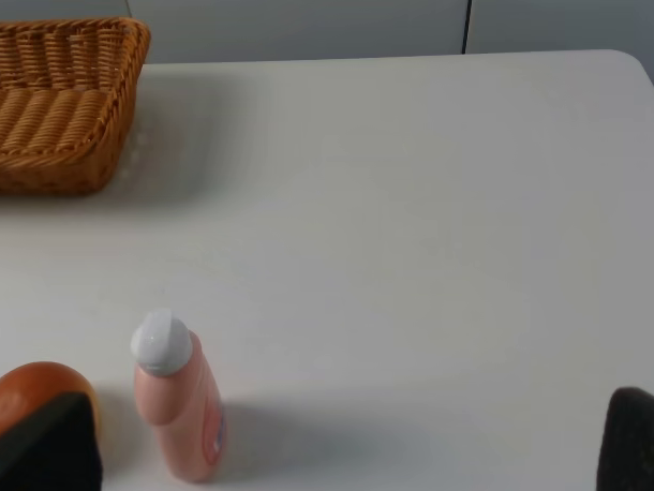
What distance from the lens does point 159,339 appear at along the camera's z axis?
1.016 ft

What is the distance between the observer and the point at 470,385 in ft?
1.345

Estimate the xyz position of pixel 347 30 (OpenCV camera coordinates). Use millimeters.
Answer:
(24, -245, 747)

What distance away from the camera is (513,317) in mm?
442

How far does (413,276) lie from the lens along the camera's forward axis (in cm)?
46.8

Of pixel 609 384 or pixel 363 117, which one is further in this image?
pixel 363 117

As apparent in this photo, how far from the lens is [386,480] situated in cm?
37.3

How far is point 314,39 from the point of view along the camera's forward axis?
75.6 centimetres

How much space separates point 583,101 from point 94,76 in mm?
444

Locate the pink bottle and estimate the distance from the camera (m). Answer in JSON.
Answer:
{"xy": [180, 408], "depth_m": 0.321}

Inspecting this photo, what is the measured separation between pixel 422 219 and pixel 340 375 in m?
0.149

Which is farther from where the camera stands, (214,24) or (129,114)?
(214,24)

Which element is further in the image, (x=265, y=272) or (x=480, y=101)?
(x=480, y=101)

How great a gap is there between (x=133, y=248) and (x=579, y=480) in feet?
1.109

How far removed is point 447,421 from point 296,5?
0.512 metres

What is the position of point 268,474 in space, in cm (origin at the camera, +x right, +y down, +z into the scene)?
(-3.4, 13.1, 37.7)

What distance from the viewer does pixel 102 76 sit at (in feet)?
1.976

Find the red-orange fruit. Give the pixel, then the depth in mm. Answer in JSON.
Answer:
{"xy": [30, 388], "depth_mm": 359}

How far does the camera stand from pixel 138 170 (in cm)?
54.8
